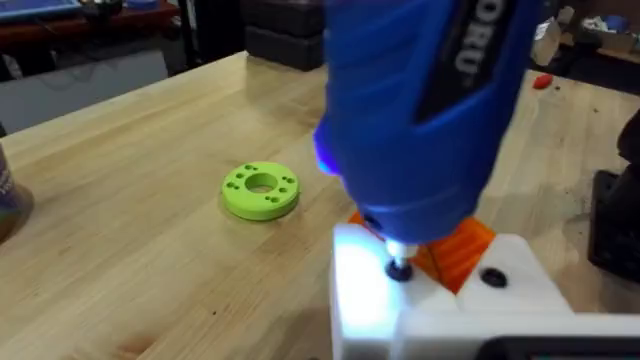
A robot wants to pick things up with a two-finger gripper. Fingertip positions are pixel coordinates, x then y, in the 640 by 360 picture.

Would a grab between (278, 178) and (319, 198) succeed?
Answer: No

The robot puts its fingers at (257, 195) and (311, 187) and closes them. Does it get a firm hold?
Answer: Yes

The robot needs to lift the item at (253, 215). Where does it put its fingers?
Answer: [[261, 190], [303, 213]]

